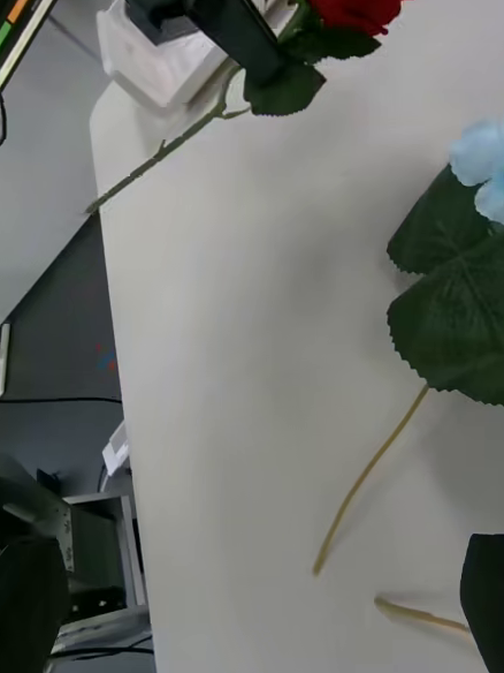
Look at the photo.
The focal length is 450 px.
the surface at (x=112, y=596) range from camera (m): 0.613
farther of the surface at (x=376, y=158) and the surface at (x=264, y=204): surface at (x=264, y=204)
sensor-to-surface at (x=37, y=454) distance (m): 2.260
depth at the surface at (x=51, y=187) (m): 2.543
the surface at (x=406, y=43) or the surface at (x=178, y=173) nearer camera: surface at (x=406, y=43)
